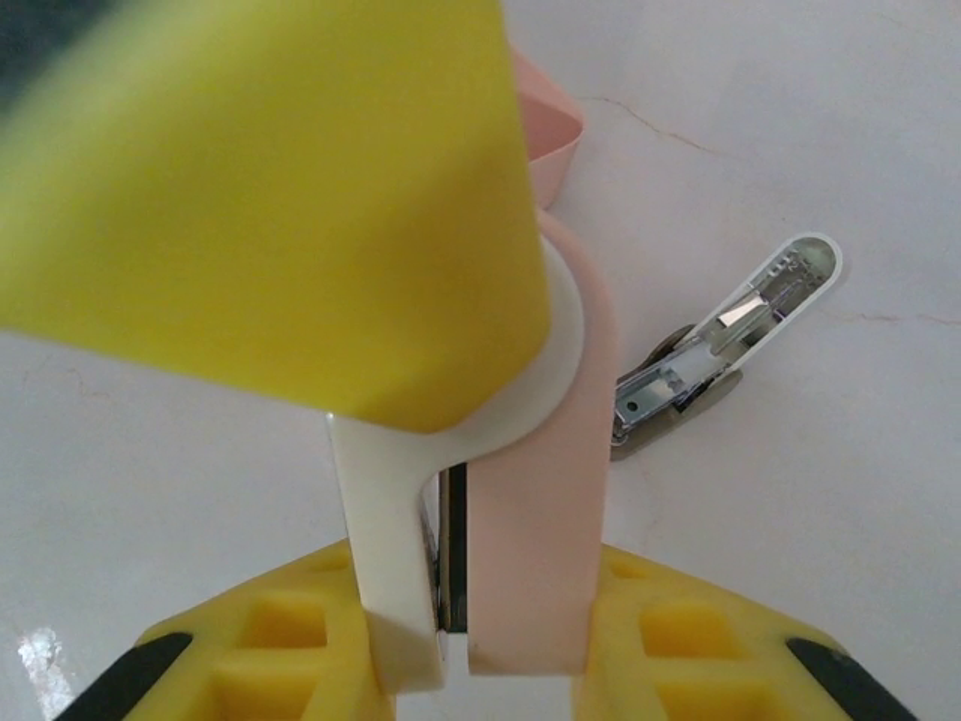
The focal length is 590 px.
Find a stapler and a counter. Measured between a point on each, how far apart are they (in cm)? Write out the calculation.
Stapler: pixel (736, 334), depth ≈ 21.8 cm
Counter: pixel (841, 526), depth ≈ 21.6 cm
Difference in the image plane ≈ 8.1 cm
Depth difference = 21.8 - 21.6 = 0.2 cm
Straight-line distance = sqrt(difference in the image plane^2 + depth difference^2) = sqrt(8.1^2 + 0.2^2) = 8.1 cm
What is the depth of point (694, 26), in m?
0.39
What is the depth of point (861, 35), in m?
0.39
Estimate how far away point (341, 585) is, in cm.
7.5
